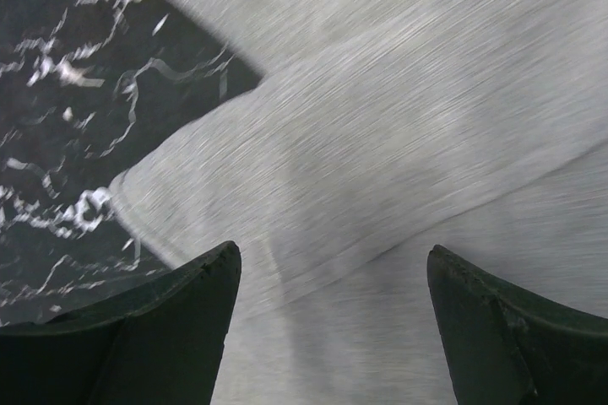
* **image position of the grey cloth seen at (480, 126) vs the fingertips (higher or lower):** higher
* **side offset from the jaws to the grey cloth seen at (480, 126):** right: 0.06 m
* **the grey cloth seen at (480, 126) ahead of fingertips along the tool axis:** 0.04 m
